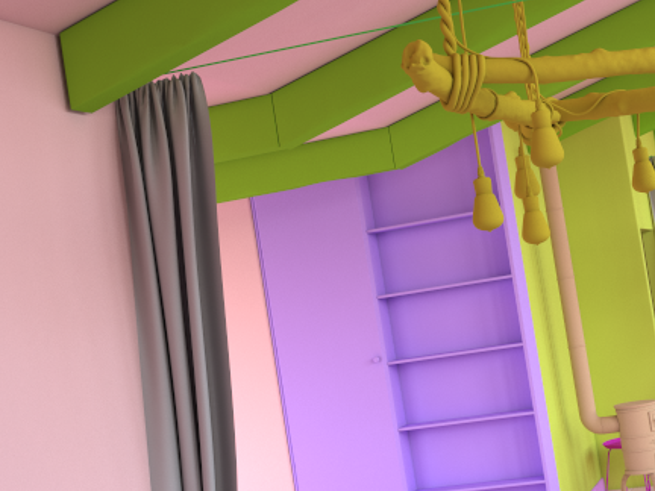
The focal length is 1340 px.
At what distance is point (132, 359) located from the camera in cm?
493

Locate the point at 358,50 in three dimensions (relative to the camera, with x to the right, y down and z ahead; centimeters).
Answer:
(15, -94, 653)

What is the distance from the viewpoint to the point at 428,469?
9583mm

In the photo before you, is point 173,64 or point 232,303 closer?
point 173,64

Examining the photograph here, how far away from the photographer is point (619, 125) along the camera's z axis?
1106cm

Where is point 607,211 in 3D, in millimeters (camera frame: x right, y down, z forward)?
(2318, -282, 11093)

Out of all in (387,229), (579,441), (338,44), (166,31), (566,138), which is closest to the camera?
(166,31)

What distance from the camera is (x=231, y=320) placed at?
983 centimetres

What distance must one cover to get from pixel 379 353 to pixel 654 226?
4.12 metres

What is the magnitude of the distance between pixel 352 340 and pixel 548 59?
5.57 metres

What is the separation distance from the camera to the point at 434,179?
956 cm

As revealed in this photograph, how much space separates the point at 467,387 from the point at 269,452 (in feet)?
4.99

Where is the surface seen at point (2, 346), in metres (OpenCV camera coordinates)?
(-1.00, 0.31, 4.16)

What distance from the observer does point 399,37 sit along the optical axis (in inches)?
254

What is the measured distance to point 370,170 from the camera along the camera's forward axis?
863 cm

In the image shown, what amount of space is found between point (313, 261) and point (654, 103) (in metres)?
4.81

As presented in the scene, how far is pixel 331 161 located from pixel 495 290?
1597 millimetres

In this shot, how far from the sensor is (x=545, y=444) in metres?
9.12

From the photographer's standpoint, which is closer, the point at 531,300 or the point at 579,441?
the point at 531,300

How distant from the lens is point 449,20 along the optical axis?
13.6ft

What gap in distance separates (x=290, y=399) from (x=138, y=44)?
17.4 feet

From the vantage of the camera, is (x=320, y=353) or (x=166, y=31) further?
(x=320, y=353)

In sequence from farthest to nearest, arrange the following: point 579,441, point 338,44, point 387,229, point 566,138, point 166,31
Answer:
point 566,138 > point 579,441 > point 387,229 > point 338,44 > point 166,31
